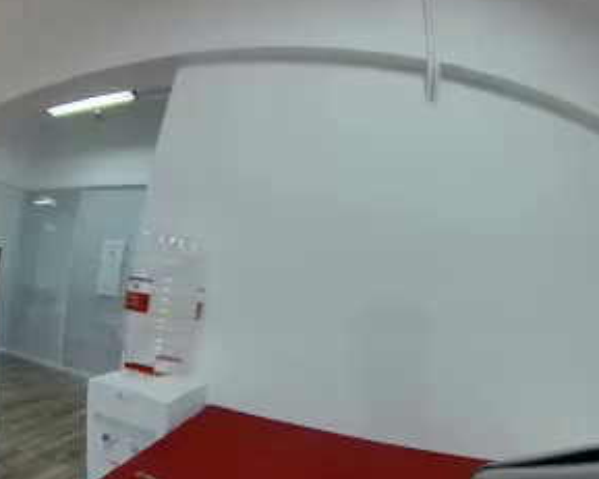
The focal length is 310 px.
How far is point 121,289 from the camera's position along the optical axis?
135.52 inches

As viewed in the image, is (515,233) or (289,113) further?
(289,113)

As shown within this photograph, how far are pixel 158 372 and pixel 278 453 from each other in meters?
0.446

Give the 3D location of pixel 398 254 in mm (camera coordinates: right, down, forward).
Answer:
(328, 39, 1039)

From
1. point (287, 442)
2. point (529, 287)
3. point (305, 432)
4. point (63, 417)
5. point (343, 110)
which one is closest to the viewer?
point (287, 442)

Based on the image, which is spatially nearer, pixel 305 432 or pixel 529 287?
pixel 305 432

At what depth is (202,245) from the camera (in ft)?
3.208

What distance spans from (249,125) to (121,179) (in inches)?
131.72

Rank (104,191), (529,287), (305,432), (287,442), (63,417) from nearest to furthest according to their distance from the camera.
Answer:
(287,442), (305,432), (529,287), (63,417), (104,191)

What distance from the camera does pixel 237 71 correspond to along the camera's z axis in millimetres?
1336

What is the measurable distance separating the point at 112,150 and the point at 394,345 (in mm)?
4400

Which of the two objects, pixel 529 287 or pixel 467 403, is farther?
pixel 529 287

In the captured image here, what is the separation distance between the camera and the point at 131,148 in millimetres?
3922

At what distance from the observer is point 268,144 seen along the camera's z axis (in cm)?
121.0

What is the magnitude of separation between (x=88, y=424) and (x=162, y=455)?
0.388m

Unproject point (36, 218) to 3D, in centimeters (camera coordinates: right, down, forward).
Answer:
(-387.4, -58.6, 393.8)

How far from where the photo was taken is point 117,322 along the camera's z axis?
333.6 cm

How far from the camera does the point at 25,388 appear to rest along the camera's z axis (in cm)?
229.8

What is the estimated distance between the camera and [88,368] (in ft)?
10.594

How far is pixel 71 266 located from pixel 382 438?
4.353m

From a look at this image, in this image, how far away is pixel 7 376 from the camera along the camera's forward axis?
2.512 m

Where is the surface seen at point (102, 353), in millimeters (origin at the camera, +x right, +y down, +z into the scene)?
(-2464, 1283, 3255)

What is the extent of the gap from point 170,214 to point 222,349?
1.841 feet
